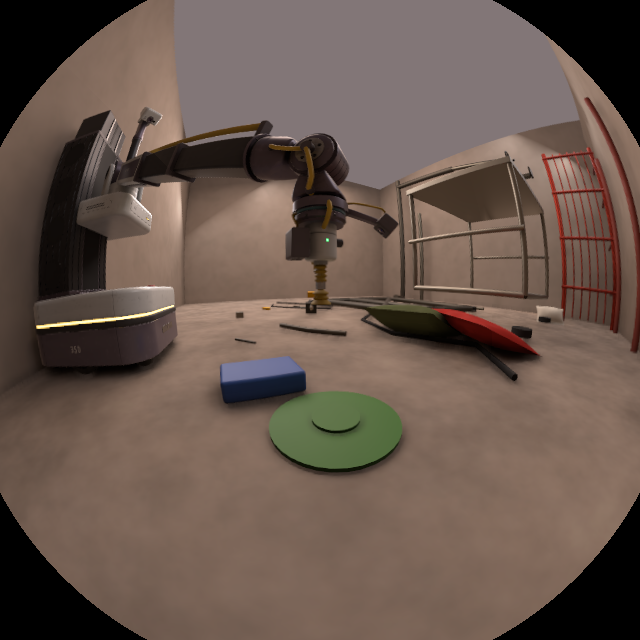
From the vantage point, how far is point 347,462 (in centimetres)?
23.7

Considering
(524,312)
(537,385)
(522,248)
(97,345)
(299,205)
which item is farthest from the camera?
(524,312)

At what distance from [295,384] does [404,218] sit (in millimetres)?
4503

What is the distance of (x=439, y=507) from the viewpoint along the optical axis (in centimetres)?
15.0

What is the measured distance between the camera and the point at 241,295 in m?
3.673

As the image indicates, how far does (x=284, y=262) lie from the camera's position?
12.771ft

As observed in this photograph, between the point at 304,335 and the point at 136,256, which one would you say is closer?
the point at 304,335

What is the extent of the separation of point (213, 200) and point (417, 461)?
4.273 m

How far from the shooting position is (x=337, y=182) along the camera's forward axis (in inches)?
9.99

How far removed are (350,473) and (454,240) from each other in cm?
379.1

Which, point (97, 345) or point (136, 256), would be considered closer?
point (97, 345)

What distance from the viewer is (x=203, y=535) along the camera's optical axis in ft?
0.382

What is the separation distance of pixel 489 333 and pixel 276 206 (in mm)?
4026

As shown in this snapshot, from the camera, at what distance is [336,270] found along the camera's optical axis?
4.326 m

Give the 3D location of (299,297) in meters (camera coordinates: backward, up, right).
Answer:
(-4.103, 0.424, -0.386)

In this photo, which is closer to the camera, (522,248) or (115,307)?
(115,307)

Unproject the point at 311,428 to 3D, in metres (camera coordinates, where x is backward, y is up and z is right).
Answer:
(-0.309, -0.167, -0.013)

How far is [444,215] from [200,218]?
422.4 cm

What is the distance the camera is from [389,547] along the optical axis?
0.115 metres

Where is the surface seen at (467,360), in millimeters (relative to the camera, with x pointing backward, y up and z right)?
(-590, -131, 477)

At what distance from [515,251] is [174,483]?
3537mm

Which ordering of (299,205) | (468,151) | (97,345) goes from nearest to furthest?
(299,205), (97,345), (468,151)

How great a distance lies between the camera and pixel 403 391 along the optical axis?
44.0cm
